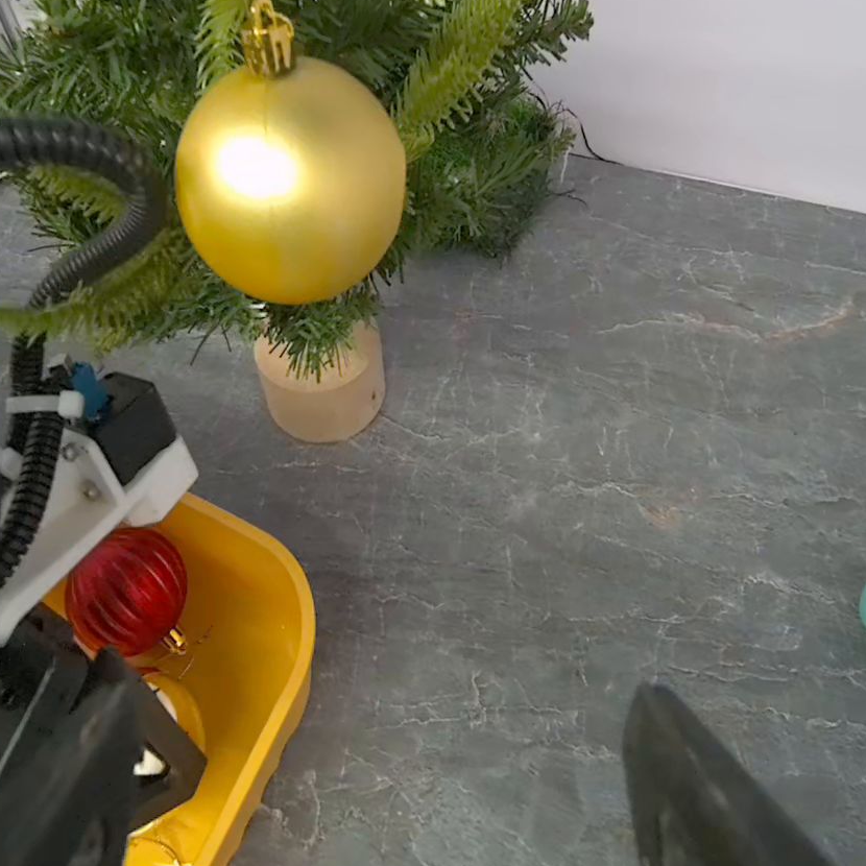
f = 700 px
> In the actual world, the matte gold ornament seen at 289,158 is how far from the red ornament seen at 129,583 in cm? Roughly is fine. Write numbers in words.
twenty-three centimetres
> Looking at the picture, what's the actual width of the matte gold ornament seen at 289,158 in cm? Roughly is fine. Write numbers in words.
five centimetres
> Depth of the matte gold ornament seen at 289,158 from the viewer in cm? Roughly is fine. Write numbers in words.
sixteen centimetres
> Camera distance of the red ornament seen at 129,583 in cm? Roughly is fine. Write numbers in words.
thirty-one centimetres
